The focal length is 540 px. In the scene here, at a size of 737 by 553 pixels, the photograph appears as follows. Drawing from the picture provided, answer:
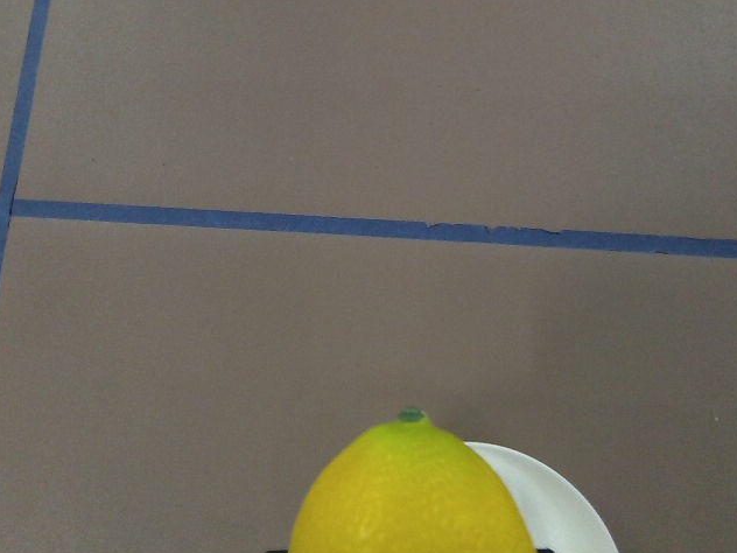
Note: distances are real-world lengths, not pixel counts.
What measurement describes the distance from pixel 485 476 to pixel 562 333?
0.483 feet

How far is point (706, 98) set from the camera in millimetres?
291

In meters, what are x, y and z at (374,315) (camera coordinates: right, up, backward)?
(0.003, -0.020, -0.282)

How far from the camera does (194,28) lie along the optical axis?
0.314 m

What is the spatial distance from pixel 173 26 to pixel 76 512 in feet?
0.884

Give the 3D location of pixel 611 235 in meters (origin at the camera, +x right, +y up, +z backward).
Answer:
(0.126, 0.022, -0.282)

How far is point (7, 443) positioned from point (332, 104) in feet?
0.815

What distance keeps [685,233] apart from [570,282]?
0.065 m

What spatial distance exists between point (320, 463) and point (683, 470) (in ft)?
0.581

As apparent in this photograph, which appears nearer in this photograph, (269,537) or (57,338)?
(269,537)

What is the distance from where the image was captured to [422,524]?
126 mm

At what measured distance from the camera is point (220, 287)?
288 millimetres

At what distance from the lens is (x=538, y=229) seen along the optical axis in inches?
11.19

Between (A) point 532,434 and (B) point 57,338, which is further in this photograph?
(B) point 57,338

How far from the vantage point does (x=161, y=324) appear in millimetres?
286

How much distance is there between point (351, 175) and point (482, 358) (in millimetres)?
119

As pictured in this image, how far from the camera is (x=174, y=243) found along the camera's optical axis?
0.963 ft

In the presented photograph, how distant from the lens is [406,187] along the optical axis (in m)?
0.292

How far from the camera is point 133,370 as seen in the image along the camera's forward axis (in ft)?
0.929

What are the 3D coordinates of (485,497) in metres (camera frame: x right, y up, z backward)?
(0.030, -0.056, -0.138)

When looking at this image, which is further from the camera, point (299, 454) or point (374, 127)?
point (374, 127)
